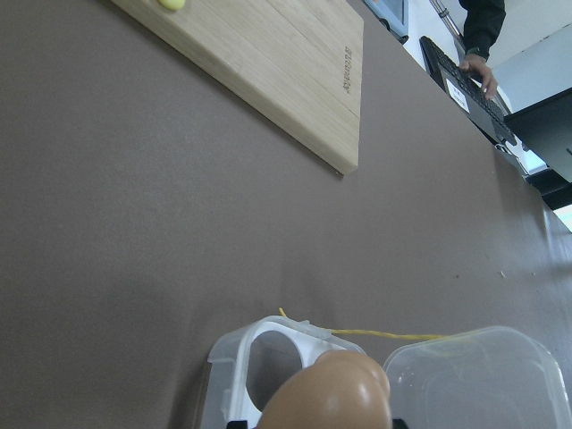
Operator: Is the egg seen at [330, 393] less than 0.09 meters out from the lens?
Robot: no
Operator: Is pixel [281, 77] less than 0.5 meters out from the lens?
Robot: yes
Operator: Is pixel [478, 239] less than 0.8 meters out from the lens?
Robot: yes
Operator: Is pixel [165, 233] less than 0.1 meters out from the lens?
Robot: no
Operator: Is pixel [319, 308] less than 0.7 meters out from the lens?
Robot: yes
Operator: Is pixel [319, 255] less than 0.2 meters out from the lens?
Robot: no
